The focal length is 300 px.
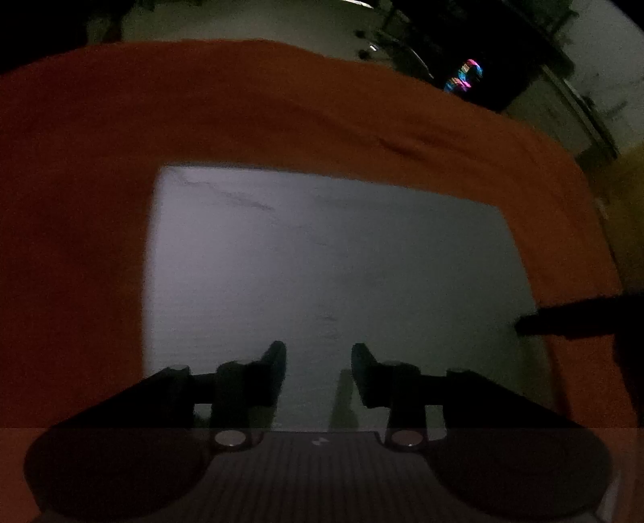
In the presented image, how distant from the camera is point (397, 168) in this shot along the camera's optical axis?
29.7 cm

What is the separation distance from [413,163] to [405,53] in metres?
1.505

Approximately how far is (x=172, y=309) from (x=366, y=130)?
10.82 inches

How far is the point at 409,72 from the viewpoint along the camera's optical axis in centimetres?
125.2

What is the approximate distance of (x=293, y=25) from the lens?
46.20 inches

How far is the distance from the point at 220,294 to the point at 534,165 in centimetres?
61.8

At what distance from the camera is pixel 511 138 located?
45.7cm

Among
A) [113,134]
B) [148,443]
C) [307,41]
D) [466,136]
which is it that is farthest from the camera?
[307,41]

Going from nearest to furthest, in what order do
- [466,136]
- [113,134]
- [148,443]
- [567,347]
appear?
[148,443], [113,134], [567,347], [466,136]

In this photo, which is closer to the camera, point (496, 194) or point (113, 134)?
point (113, 134)

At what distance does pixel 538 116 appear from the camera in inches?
28.25

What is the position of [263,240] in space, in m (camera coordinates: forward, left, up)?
(0.208, 0.040, 0.027)

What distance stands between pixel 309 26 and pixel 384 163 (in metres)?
1.589

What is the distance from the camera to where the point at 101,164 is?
0.194 m

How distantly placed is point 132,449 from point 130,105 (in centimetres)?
32.1

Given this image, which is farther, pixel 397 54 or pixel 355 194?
pixel 397 54

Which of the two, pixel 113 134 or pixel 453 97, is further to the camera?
pixel 453 97

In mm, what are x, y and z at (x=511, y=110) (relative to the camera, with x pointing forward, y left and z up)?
(833, -747, 651)

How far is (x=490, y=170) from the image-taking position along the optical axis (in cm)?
37.0

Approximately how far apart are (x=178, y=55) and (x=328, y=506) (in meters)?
0.437

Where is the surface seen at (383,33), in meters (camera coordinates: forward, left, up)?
(1.277, -0.377, 1.443)

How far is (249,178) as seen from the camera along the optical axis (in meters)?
0.227

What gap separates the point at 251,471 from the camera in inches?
1.94
